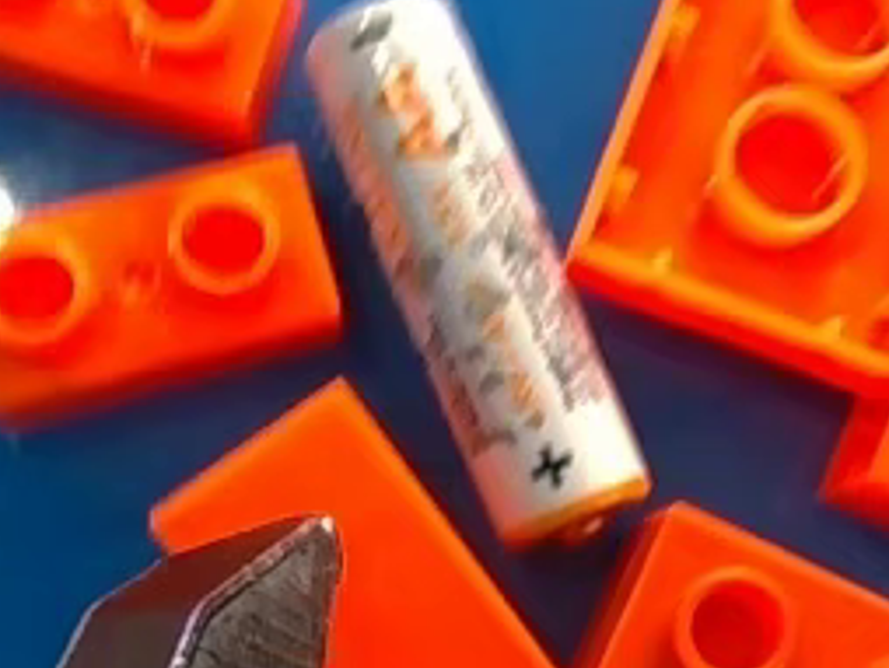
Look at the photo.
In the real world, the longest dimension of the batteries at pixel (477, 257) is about 2.0 inches.
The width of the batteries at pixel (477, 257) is 0.6 inches.
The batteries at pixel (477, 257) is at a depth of 4.8 inches.
